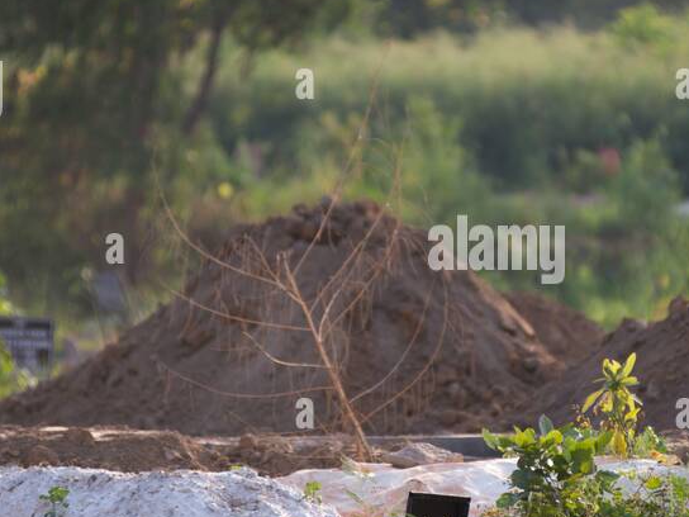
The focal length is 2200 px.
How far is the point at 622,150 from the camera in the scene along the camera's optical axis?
29151 mm

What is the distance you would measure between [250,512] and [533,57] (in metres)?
25.0

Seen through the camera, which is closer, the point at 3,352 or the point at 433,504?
the point at 433,504

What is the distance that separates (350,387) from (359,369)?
1.02ft

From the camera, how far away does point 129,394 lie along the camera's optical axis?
15081 millimetres

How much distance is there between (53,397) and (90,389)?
1.00ft

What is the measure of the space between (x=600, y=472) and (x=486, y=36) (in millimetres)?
29106

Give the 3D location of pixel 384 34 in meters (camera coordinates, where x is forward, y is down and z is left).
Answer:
(41.47, -4.21, -0.75)

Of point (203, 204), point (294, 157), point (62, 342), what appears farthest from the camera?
point (294, 157)

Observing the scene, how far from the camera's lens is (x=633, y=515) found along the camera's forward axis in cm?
922

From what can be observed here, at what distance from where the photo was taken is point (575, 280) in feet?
74.9

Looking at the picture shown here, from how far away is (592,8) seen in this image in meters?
49.6

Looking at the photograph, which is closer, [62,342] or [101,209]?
[62,342]

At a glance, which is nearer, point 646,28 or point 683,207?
point 683,207

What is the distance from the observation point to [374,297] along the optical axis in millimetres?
14871

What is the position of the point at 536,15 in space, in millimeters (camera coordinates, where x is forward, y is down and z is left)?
(49706, -5498, -4345)

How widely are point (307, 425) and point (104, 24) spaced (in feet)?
41.1

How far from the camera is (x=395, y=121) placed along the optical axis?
98.1ft

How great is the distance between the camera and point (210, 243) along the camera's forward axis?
2170 cm

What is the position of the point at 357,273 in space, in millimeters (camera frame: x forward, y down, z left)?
(14421, 96, -88)

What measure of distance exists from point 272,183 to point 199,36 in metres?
2.04

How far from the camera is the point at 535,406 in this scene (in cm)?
1389

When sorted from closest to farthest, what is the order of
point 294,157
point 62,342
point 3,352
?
point 3,352 < point 62,342 < point 294,157
